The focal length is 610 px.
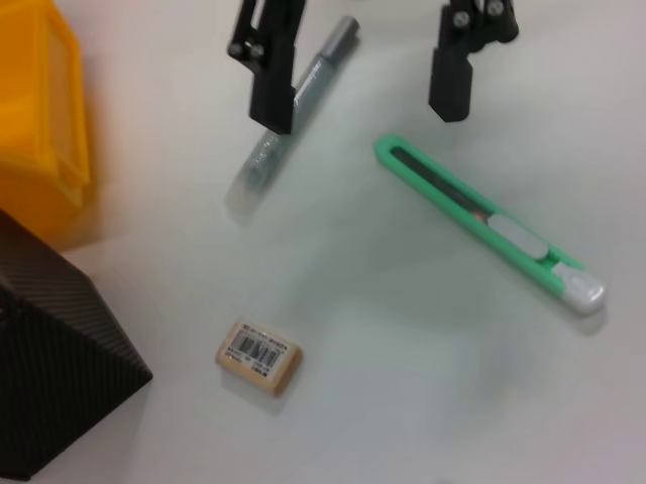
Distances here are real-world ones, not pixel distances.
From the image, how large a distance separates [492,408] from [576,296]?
5.9 centimetres

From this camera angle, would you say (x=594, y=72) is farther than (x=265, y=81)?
Yes

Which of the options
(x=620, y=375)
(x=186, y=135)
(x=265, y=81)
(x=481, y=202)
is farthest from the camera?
(x=186, y=135)

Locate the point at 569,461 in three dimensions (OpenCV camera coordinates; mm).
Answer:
(98, 84, 239)

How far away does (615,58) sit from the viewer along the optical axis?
0.332 metres

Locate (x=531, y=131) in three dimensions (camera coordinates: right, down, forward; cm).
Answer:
(11.0, -5.8, 31.8)

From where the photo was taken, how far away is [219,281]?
309 millimetres

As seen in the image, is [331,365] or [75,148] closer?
[331,365]

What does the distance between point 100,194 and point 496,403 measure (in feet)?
0.786

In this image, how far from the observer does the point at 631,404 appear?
245 mm

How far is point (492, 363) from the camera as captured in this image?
10.36 inches

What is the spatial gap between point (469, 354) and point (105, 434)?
0.167 metres

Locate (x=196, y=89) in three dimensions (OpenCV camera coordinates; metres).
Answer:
(-0.074, -0.096, 0.381)

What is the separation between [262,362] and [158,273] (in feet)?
0.277

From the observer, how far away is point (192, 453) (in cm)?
26.9

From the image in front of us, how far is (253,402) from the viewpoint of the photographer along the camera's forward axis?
0.900ft

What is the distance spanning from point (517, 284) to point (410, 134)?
0.102 meters

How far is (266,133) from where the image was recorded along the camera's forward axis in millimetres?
341

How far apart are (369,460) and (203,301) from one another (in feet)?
0.364

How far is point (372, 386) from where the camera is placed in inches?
10.54

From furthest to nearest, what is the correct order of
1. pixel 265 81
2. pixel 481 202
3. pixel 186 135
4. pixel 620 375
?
pixel 186 135 > pixel 481 202 > pixel 620 375 > pixel 265 81

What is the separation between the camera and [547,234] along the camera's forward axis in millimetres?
288

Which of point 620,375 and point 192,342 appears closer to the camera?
point 620,375
